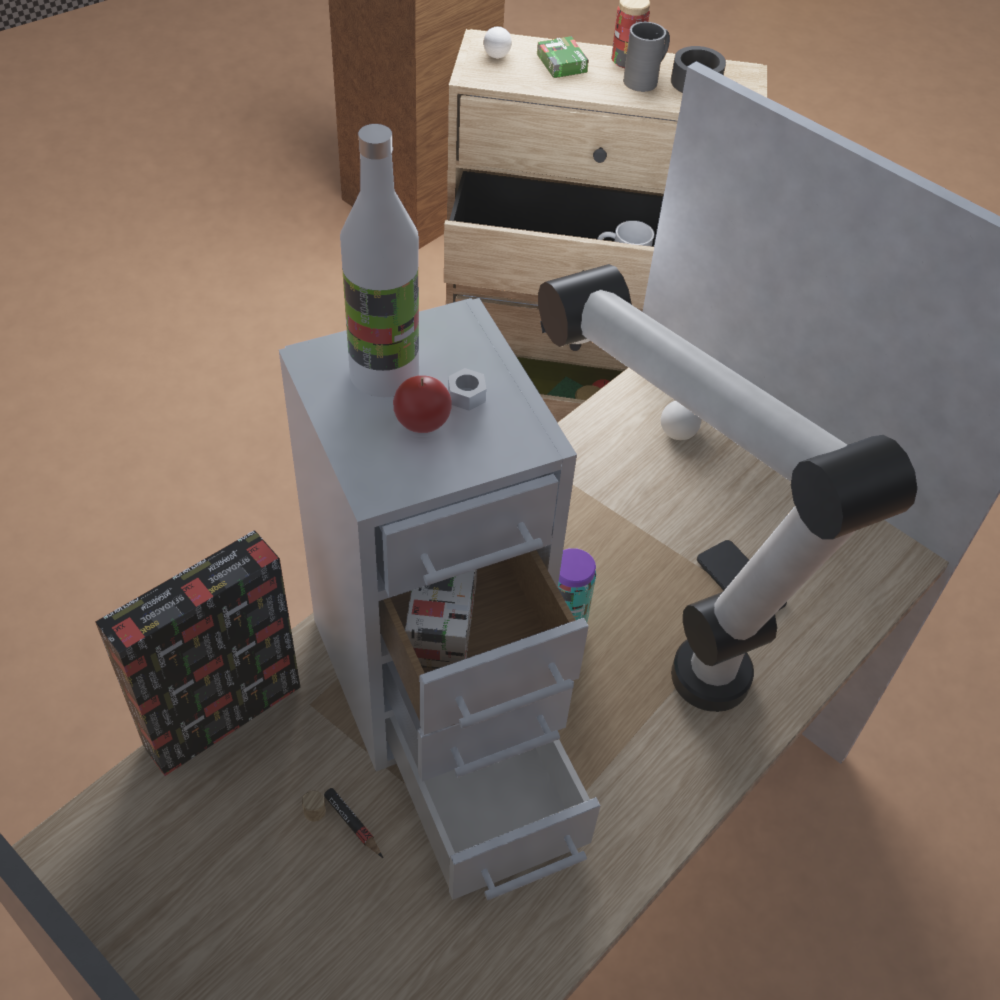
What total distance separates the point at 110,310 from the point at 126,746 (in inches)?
50.01

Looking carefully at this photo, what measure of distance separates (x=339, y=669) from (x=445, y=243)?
1.038 metres

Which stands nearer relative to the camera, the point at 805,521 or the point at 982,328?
the point at 805,521

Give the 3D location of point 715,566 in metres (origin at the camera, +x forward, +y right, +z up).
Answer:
(1.830, 0.329, -0.101)

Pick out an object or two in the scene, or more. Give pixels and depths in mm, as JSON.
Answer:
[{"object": "ball", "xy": [679, 422], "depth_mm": 1954}, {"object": "box", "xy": [204, 651], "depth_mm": 1456}]

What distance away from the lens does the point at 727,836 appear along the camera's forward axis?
2.270 meters

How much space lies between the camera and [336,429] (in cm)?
125.7

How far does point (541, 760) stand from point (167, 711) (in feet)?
1.600

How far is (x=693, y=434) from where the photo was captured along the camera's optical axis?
197.3 cm

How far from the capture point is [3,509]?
2.679 meters

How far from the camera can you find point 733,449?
6.545ft

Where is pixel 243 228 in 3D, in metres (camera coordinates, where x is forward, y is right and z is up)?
(3.335, -0.713, 0.755)

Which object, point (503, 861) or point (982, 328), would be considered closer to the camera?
point (503, 861)

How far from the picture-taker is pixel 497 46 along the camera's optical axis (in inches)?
91.55

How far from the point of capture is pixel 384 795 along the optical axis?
1577 mm

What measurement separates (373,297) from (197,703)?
0.625 meters

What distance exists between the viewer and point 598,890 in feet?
4.954
